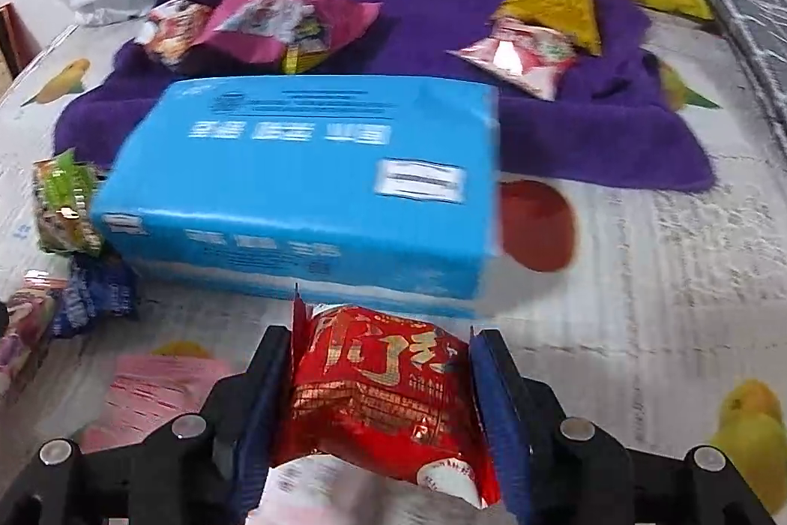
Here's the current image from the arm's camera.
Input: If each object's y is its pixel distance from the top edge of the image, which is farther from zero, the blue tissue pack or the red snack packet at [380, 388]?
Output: the red snack packet
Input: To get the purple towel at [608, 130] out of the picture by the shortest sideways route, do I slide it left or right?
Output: right
